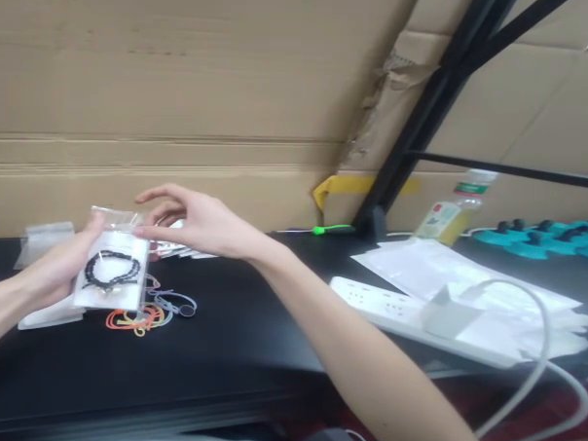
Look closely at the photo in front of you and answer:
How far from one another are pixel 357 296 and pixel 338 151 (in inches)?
14.98

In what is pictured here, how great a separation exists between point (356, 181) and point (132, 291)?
21.26 inches

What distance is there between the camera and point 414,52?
591mm

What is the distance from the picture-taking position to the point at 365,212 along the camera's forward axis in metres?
0.751

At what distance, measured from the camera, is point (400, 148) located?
688 mm

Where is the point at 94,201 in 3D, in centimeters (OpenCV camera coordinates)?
(-32.2, -4.8, 43.4)

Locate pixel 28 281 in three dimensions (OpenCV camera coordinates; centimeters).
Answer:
(-22.3, 7.2, 19.8)

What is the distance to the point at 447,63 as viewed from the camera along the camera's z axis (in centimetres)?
60.8

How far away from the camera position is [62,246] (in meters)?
0.234

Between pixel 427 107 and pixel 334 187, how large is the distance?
0.680 feet

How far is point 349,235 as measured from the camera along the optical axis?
750 millimetres

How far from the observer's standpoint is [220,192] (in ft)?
1.873

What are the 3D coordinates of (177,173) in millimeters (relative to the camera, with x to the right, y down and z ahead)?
(-196, -113, 510)

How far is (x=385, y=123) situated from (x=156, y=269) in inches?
20.22

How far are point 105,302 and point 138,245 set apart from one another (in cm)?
8.5

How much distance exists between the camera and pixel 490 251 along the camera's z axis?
87.5cm

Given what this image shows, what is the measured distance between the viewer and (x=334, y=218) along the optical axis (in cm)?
73.8

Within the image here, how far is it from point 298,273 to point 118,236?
7.21 inches
